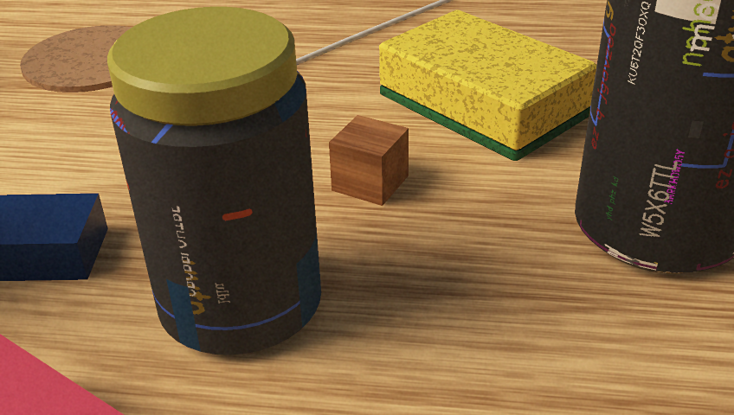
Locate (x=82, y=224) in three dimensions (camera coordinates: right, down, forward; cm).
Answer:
(-12.5, 0.7, 37.3)

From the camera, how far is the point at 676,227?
348 millimetres

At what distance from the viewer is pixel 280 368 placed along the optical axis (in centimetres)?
33.0

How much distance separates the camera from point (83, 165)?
0.45 metres

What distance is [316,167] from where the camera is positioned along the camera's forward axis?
0.44m

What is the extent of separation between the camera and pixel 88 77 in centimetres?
51.9

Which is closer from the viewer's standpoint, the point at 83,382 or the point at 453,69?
the point at 83,382

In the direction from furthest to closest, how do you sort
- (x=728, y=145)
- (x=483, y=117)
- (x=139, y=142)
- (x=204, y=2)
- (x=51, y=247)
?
(x=204, y=2), (x=483, y=117), (x=51, y=247), (x=728, y=145), (x=139, y=142)

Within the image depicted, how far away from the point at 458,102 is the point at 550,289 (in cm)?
13.1

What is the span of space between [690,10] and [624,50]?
3.2cm

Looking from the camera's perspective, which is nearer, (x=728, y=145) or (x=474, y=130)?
(x=728, y=145)

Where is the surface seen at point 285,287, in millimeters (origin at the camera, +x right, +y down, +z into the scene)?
(-31, 30, 320)

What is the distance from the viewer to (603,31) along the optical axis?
340 mm

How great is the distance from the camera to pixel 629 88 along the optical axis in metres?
0.33

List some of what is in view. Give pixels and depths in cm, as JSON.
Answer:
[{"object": "jar", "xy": [219, 175], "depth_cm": 27.9}, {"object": "block", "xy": [369, 159], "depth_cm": 40.1}]

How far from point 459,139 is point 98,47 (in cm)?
25.3

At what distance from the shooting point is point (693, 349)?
334 millimetres

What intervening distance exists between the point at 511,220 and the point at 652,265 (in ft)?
0.23
